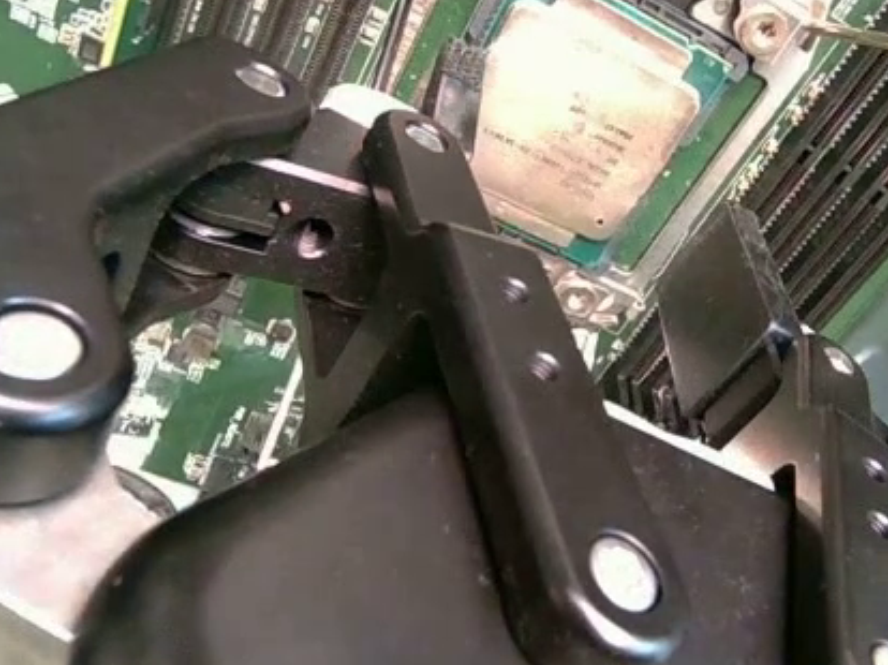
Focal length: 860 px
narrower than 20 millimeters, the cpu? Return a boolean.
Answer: False
